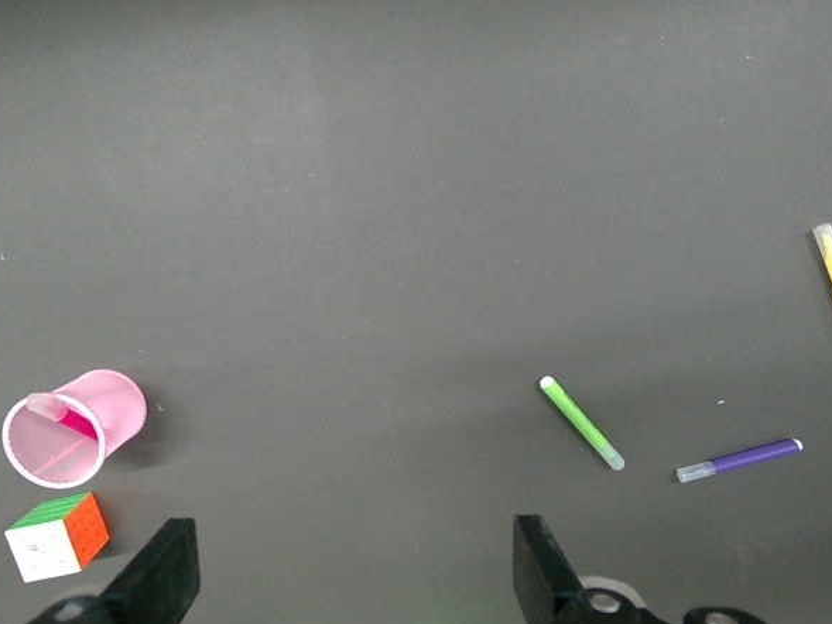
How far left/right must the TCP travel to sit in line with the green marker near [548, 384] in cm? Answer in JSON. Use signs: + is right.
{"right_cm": 17.0}
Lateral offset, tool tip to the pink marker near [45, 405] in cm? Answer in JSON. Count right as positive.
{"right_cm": -29.3}
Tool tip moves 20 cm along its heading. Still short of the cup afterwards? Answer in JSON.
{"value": true}
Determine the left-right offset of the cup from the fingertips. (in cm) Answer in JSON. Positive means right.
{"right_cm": -29.6}
